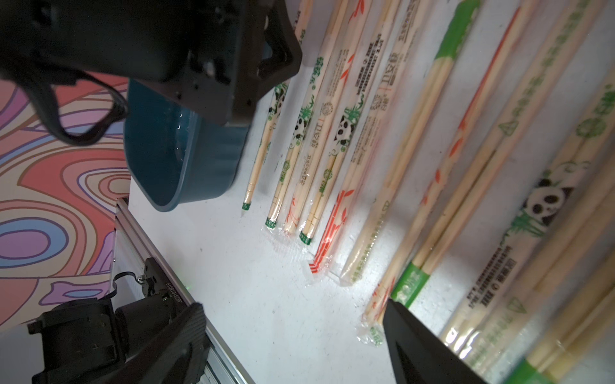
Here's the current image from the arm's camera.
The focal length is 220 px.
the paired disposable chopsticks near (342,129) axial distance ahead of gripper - 10 centimeters
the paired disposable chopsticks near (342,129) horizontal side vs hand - Right
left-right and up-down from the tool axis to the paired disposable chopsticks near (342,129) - Right 3 centimeters, up 5 centimeters
